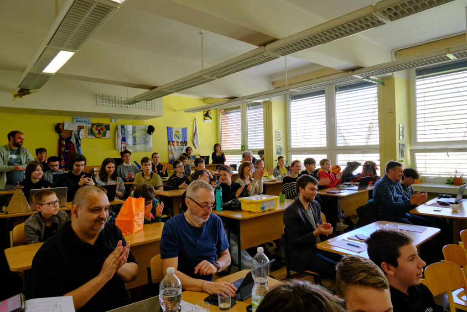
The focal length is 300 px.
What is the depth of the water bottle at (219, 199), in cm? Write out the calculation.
Edges: (218, 186), (219, 211)
Real size ≈ 28.6 cm
Size in the image = √((219 − 218)² + (211 − 186)²) = 25 px
Distance = focal length × real size / size in the image = 300 × 28.6 / 25 = 343.2 cm
